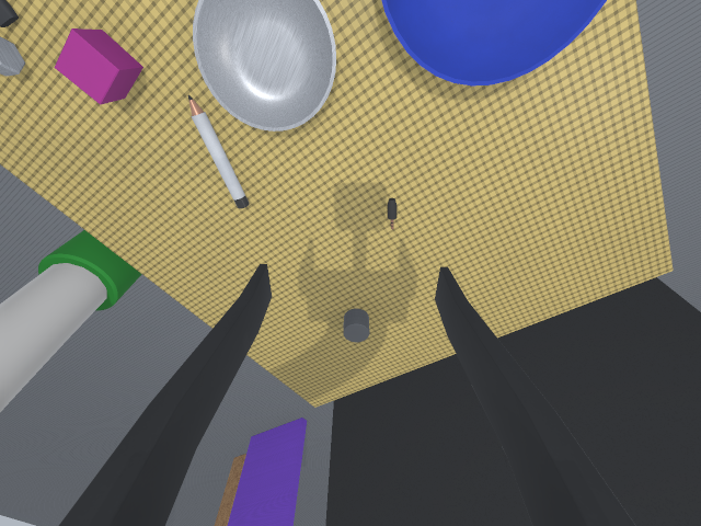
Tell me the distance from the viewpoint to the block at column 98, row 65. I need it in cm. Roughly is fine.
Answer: 25 centimeters
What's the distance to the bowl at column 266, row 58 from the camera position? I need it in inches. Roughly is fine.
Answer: 11 inches
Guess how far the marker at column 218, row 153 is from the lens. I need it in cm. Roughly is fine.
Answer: 31 centimeters
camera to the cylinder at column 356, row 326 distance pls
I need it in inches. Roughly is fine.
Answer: 16 inches
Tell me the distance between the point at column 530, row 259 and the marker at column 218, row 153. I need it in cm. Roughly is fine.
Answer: 37 centimeters
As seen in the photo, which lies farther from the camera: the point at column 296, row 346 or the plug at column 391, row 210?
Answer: The point at column 296, row 346
